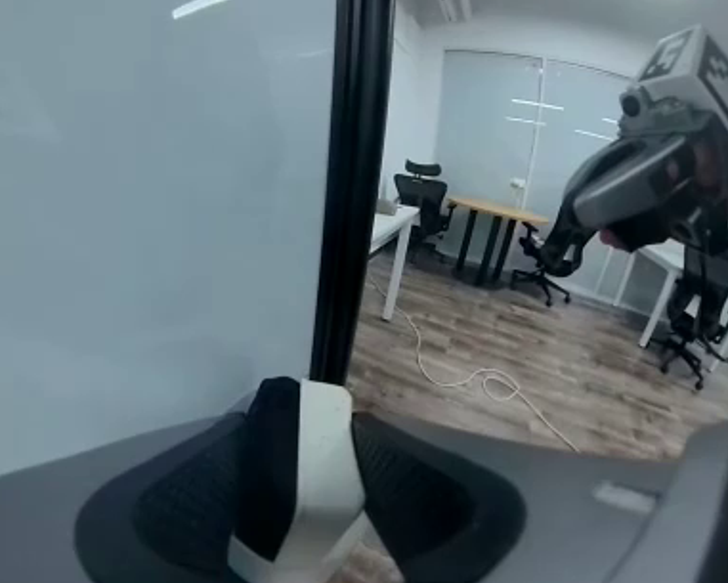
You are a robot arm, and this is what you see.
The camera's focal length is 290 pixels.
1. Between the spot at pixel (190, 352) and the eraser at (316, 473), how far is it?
roughly 0.06 m
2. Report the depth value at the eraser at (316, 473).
Maybe 0.09 m.
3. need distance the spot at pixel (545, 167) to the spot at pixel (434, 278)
Roughly 1.70 m in a straight line.
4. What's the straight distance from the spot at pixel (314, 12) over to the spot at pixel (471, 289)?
Around 2.87 m, point to point.
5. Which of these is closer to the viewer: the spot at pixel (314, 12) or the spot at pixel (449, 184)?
The spot at pixel (314, 12) is closest.
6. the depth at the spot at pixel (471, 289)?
The depth is 2.76 m.
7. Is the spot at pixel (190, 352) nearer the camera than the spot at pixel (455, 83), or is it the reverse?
The spot at pixel (190, 352), by the look of it.
